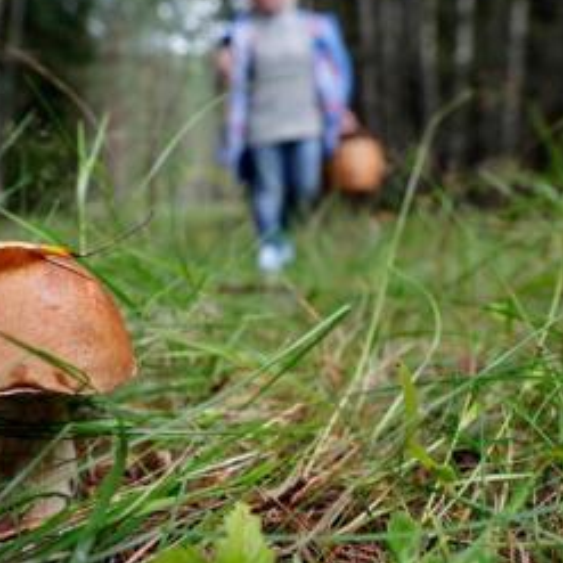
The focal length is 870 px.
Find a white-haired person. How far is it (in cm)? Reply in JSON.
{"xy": [281, 103], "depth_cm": 457.3}
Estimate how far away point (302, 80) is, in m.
4.610
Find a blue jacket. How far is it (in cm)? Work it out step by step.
Position in the image: (324, 78)
Edges: (224, 128), (347, 49)
Size in the image = sqrt((347 - 224)^2 + (128 - 49)^2) = 146 px
Physical size: about 78.6 cm
Depth = focal length * physical size / size in the image = 870 * 78.6 / 146 = 468.4 cm
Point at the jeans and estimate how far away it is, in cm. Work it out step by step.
Position in the image: (283, 185)
Edges: (263, 242), (299, 140)
Size in the image = sqrt((299 - 263)^2 + (242 - 140)^2) = 108 px
Physical size: about 58.3 cm
Depth = focal length * physical size / size in the image = 870 * 58.3 / 108 = 469.6 cm
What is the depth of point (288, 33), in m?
4.665
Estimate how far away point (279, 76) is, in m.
4.450
